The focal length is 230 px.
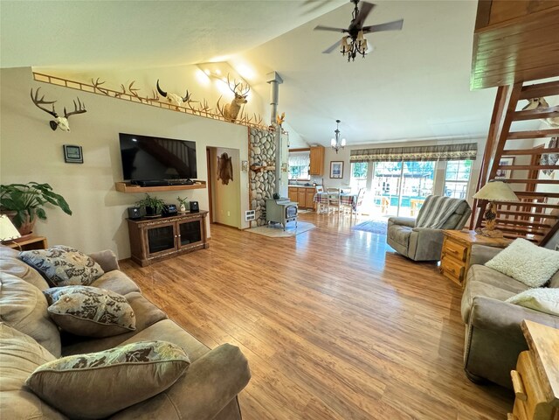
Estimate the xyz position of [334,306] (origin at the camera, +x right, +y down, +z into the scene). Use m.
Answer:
(0.58, 1.00, 2.36)

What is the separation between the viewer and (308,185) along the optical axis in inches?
331

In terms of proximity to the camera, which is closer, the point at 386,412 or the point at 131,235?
the point at 386,412

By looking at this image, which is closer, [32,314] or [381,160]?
[32,314]

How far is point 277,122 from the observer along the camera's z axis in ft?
17.8

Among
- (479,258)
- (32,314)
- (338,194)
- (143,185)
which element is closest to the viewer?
(32,314)

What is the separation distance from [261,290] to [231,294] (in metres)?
0.34

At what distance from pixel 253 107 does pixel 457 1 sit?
13.8ft

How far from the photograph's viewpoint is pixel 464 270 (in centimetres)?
269

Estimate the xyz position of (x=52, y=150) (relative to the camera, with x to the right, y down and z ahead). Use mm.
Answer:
(-2756, -728, 2771)

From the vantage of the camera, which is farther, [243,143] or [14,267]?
[243,143]

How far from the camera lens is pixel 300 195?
8.43 metres

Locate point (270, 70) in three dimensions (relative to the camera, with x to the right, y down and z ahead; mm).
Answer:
(-200, -3040, 4973)

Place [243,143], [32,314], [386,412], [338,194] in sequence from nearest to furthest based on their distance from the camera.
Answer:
[32,314]
[386,412]
[243,143]
[338,194]

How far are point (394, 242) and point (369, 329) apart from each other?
2.26 meters

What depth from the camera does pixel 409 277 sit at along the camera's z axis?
9.98 ft

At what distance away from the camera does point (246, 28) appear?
256cm

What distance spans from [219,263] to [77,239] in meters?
1.89

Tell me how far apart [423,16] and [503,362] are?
3908mm

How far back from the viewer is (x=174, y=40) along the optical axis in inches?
93.3

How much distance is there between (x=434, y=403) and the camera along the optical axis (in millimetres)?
1381

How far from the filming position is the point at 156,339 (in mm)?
1264

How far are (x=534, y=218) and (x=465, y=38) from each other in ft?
10.3
